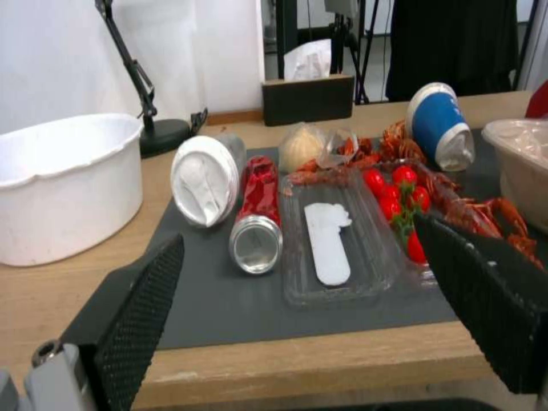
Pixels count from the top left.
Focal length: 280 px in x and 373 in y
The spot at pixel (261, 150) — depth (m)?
0.583 m

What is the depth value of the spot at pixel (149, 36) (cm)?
73.7 cm

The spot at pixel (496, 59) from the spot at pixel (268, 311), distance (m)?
1.043 m

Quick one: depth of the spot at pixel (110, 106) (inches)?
31.0 in

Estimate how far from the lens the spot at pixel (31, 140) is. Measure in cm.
43.9 cm

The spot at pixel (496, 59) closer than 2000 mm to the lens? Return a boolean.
true

